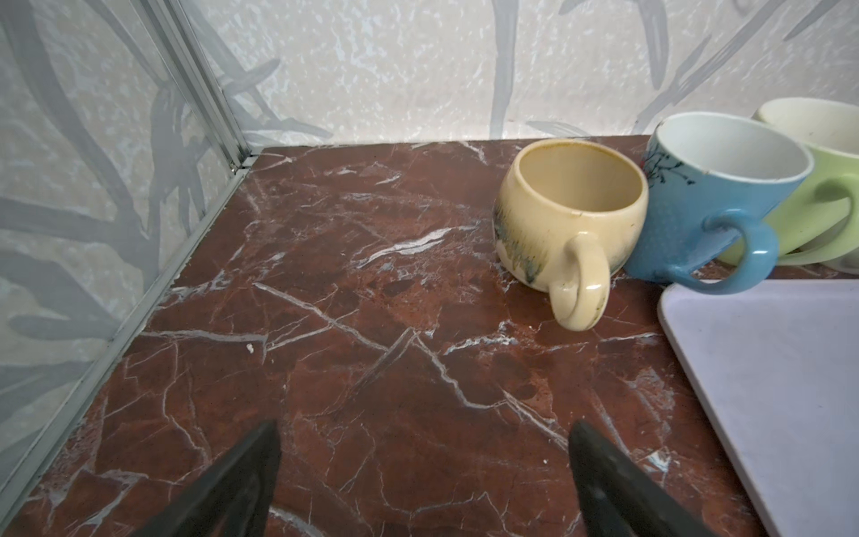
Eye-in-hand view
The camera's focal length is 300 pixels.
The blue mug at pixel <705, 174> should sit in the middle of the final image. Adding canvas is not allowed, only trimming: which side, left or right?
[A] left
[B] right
A
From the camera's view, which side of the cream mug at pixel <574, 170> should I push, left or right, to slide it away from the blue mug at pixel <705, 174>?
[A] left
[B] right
B
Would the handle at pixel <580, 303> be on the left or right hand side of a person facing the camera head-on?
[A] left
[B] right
A
